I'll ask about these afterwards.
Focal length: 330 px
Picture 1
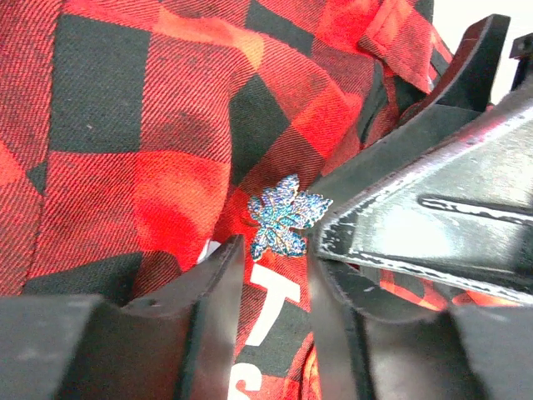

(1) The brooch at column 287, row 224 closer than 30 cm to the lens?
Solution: yep
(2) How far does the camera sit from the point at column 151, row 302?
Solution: 7.3 cm, roughly.
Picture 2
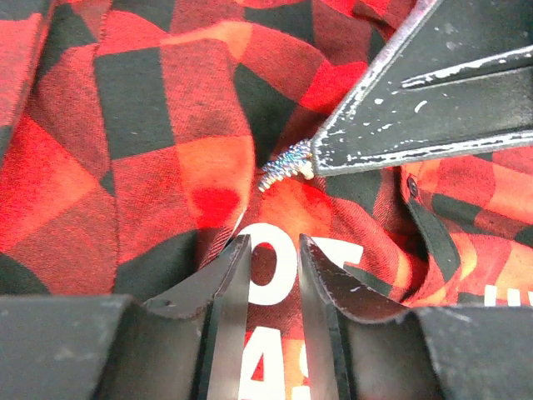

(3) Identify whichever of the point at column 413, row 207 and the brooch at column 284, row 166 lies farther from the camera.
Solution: The point at column 413, row 207 is further away.
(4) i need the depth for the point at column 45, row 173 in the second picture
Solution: Somewhere near 11.3 cm.
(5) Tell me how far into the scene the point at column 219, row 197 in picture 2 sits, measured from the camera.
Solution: Looks like 12.4 cm.
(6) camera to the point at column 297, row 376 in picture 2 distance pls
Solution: Looks like 14.9 cm.
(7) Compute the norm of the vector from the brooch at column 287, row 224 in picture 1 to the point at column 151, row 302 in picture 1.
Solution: 7.8 cm
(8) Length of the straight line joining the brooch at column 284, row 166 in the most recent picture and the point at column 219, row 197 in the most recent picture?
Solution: 3.3 cm or so.
